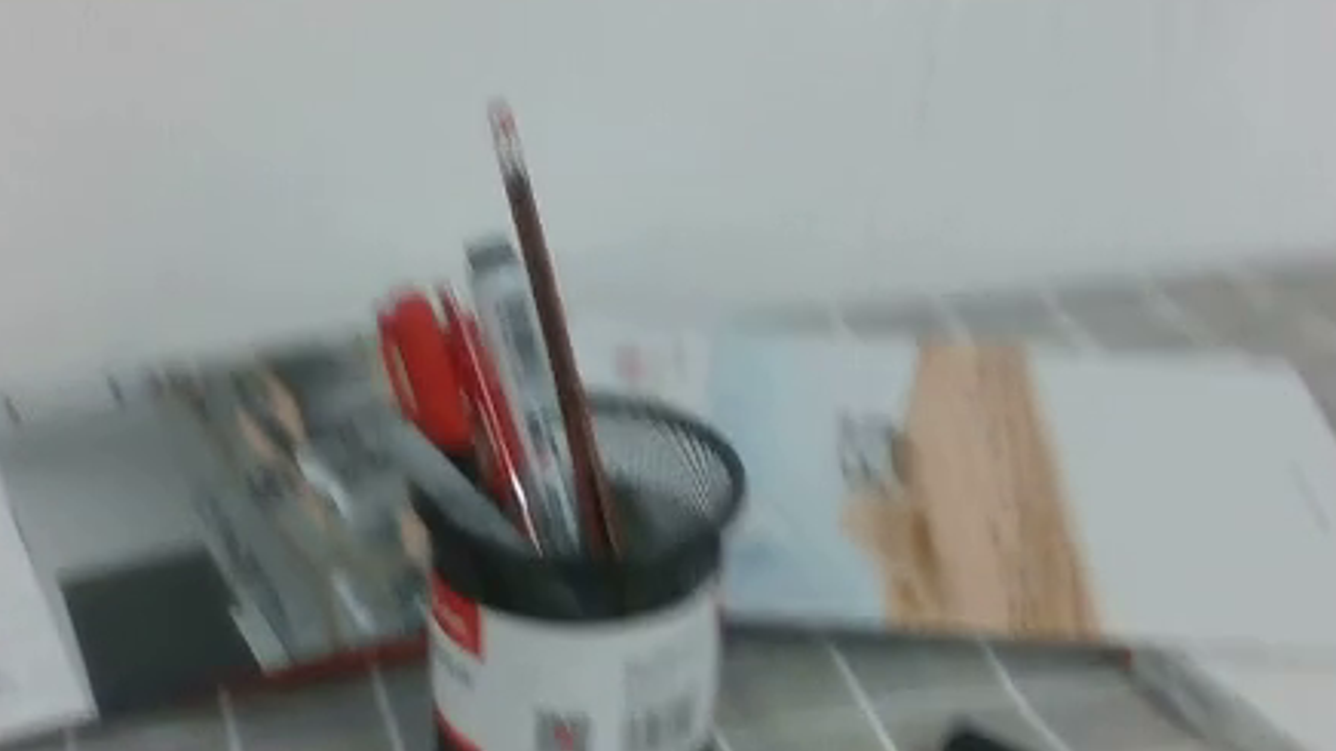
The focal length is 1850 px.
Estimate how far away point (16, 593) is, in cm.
60.6
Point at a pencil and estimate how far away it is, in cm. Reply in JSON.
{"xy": [592, 488], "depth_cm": 50.7}
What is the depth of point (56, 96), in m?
0.695
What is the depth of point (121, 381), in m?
0.740
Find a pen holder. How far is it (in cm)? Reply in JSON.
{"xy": [571, 663], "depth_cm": 48.2}
